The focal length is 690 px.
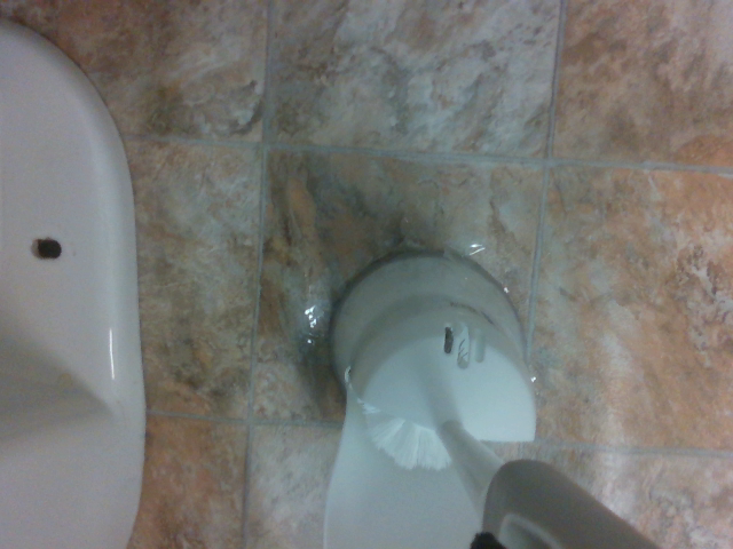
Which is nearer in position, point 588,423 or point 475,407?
point 475,407

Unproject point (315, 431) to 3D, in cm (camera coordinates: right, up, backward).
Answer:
(-3.8, -12.2, -51.4)

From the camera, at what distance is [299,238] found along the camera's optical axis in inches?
19.60

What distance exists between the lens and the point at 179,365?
51.2 cm

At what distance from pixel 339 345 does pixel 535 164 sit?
0.186m

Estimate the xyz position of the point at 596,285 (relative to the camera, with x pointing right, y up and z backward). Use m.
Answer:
(0.161, -0.013, -0.491)

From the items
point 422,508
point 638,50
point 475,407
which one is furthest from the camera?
point 638,50

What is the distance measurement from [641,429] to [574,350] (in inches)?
2.94

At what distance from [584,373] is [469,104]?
20.7cm

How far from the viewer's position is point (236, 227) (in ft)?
1.643

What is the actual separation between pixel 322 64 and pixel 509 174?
0.151m

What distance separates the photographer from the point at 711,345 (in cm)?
49.4

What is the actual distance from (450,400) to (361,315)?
140 mm

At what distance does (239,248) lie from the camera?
0.502 meters

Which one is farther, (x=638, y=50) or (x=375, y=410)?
(x=638, y=50)

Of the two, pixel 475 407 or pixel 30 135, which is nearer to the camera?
pixel 475 407

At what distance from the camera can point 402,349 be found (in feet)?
1.112

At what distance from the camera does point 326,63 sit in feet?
1.584

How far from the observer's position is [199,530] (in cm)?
52.3

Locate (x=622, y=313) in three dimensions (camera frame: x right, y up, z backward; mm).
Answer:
(179, -33, -492)

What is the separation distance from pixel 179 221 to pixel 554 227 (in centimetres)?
26.7

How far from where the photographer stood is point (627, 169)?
1.575 ft

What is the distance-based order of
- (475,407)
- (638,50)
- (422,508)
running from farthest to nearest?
(638,50), (422,508), (475,407)
